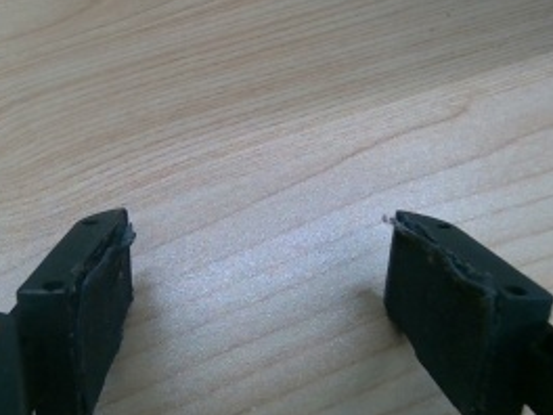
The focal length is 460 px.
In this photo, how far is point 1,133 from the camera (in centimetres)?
12.5

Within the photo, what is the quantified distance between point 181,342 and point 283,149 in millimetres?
62

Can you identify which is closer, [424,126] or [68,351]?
[68,351]

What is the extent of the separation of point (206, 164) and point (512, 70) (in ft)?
0.348

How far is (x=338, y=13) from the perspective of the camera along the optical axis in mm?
167

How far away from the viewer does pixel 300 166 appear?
13.0 cm

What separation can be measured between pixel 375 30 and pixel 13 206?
131 mm

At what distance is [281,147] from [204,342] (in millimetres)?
60

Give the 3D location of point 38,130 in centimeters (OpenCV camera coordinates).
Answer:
(-7.0, -2.3, 12.7)

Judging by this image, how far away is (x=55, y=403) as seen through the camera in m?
0.064

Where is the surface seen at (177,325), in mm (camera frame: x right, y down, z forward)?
(-23, 27, 102)

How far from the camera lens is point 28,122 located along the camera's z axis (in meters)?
0.128

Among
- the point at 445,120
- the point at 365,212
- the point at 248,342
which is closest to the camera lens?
the point at 248,342

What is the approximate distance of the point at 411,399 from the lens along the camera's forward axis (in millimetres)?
101

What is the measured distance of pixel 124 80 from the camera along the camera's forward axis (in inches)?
5.53

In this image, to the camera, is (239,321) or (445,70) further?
(445,70)

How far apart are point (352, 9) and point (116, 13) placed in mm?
85

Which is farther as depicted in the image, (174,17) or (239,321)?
(174,17)

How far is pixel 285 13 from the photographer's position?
16.4 centimetres

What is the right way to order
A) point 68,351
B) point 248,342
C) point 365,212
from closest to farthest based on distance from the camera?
1. point 68,351
2. point 248,342
3. point 365,212

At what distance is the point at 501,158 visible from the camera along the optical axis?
14.0 centimetres

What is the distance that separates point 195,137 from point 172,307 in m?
0.052

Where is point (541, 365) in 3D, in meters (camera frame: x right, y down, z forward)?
(0.037, 0.022, 0.068)
